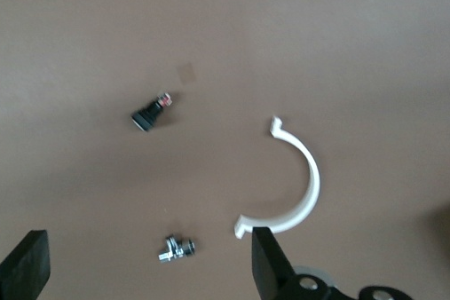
Prompt: L/R offset to the white curved clip at x=284, y=222 from the tips, in millimetres? Tell me briefly.
Response: I'd say 179 mm right.

Prompt: please estimate depth for the white curved clip at x=284, y=222
Report lengths in millimetres. Tell me briefly.
Response: Roughly 525 mm.

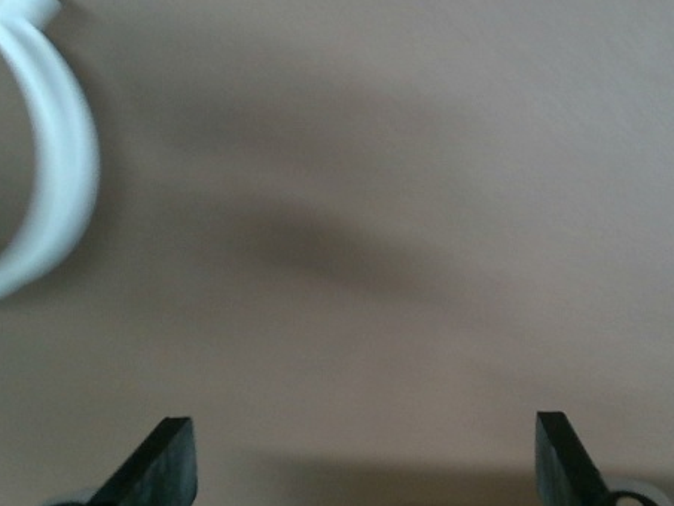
Prompt: L/R offset to the white curved clip at x=8, y=5 from the tips, in millimetres? Tell me briefly.
Response: I'd say 166 mm left.

Prompt: please estimate depth for the white curved clip at x=8, y=5
Report lengths in millimetres. Tell me briefly.
Response: Roughly 253 mm.

